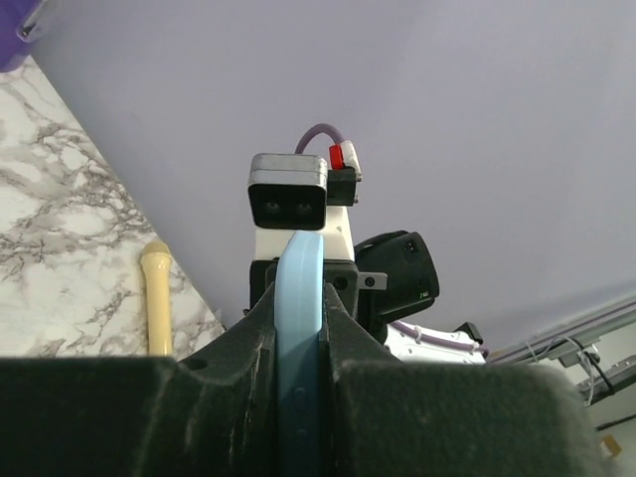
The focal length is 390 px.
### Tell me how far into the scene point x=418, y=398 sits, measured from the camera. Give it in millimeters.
I'd estimate 32 mm.

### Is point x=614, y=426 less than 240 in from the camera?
yes

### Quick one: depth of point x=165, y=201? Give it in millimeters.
Maybe 766 mm.

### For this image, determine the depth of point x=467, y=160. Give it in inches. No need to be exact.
27 in, roughly.

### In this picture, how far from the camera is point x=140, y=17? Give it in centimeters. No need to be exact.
Maybe 66 cm.

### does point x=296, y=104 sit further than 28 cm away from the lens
yes

